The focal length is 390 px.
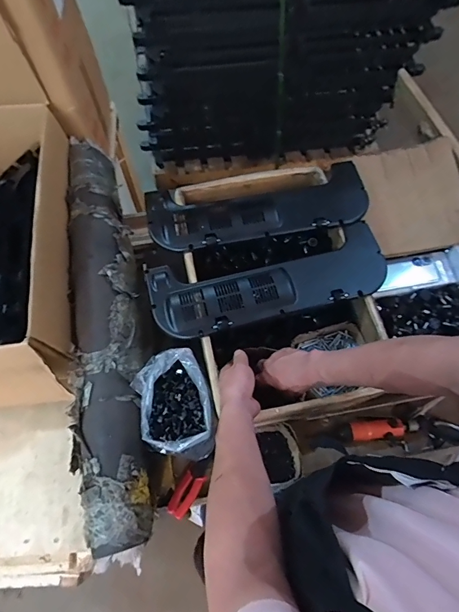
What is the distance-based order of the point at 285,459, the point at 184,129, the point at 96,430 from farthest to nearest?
the point at 184,129 > the point at 285,459 > the point at 96,430

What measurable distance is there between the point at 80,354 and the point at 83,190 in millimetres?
371

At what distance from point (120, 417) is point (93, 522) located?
0.166m

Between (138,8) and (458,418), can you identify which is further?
(138,8)

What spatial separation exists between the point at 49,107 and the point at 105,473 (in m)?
0.764

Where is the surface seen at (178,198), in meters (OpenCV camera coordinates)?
(-0.113, -0.239, 0.860)

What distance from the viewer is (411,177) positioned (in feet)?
3.050

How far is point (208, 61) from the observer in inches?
61.65

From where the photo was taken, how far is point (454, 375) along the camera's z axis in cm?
49.5

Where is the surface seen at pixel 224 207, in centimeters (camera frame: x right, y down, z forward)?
(-1.1, -21.7, 85.2)

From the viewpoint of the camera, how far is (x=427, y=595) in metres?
0.260

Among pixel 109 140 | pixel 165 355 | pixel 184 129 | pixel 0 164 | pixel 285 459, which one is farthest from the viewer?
pixel 184 129

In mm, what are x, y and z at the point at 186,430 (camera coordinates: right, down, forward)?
(-77, 226, 702)

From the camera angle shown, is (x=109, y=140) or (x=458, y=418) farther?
(x=109, y=140)

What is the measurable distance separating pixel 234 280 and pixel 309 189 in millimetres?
298

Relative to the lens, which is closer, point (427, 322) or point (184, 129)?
point (427, 322)

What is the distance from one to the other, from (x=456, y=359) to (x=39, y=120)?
948mm

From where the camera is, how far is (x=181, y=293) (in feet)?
2.499

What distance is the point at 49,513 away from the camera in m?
0.801

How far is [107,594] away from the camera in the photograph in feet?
4.379

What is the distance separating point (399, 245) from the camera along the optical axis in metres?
0.963

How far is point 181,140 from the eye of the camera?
1.908m

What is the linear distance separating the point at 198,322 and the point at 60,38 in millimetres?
665
